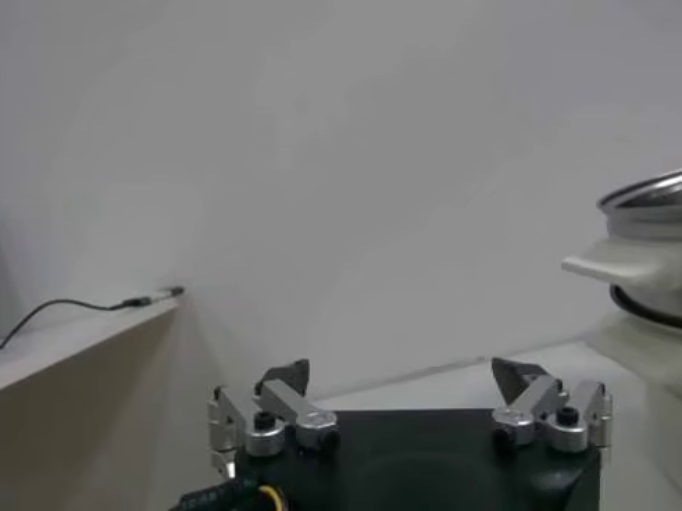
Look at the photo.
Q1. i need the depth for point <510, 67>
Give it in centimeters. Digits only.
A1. 59.9

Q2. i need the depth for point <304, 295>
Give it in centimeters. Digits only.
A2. 68.9

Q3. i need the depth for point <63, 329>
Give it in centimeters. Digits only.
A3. 63.7

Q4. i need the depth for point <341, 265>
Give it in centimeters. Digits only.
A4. 67.4

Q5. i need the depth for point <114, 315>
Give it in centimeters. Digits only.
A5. 61.4

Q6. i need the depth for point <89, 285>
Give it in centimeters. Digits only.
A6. 74.3

